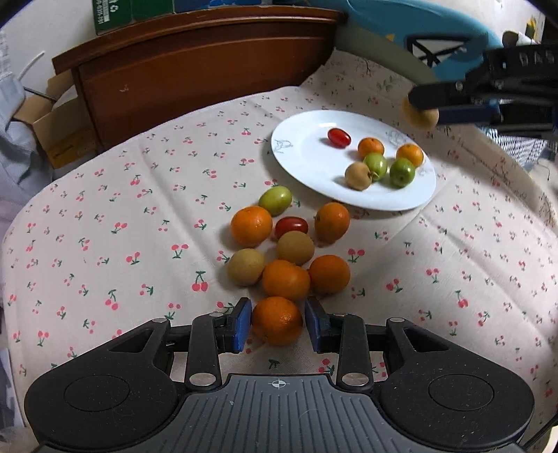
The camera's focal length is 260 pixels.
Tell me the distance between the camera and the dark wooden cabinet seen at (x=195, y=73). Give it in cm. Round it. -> around 33 centimetres
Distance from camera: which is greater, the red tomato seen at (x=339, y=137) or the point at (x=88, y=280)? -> the red tomato seen at (x=339, y=137)
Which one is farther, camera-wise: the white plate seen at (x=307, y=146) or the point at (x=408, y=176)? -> the white plate seen at (x=307, y=146)
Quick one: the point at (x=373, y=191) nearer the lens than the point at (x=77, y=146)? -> yep
